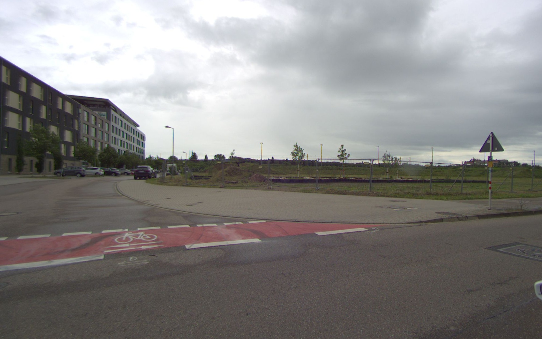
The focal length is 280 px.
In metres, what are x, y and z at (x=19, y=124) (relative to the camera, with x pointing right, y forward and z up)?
(-40.10, 45.68, 6.96)

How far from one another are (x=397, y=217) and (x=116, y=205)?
947 centimetres

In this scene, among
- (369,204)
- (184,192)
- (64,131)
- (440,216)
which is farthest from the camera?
(64,131)

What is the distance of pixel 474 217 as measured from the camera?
868 centimetres

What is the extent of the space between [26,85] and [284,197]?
55.6 m

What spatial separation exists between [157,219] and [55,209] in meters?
4.02

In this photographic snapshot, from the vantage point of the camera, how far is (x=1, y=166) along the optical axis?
41.5 meters

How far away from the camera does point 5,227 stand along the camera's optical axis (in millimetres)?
6248

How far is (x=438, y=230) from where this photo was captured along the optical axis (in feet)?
22.3

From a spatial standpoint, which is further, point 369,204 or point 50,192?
point 50,192

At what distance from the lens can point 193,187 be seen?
1911 cm

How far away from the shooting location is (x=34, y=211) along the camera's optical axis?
845cm

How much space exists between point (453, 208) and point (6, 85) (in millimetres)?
57368

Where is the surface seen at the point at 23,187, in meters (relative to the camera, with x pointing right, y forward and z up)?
(-14.66, 16.93, -1.04)

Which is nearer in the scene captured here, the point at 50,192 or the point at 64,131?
the point at 50,192

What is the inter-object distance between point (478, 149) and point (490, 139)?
80cm

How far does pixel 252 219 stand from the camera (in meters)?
7.74

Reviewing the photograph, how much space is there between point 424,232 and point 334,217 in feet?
7.68

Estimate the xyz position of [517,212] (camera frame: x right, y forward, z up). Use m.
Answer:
(8.79, 10.02, -1.47)

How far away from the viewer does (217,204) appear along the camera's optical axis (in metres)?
10.6

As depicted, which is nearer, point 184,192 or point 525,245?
point 525,245

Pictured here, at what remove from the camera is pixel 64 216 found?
7.75 m

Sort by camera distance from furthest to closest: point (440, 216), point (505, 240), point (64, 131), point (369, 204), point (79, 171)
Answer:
point (64, 131) → point (79, 171) → point (369, 204) → point (440, 216) → point (505, 240)
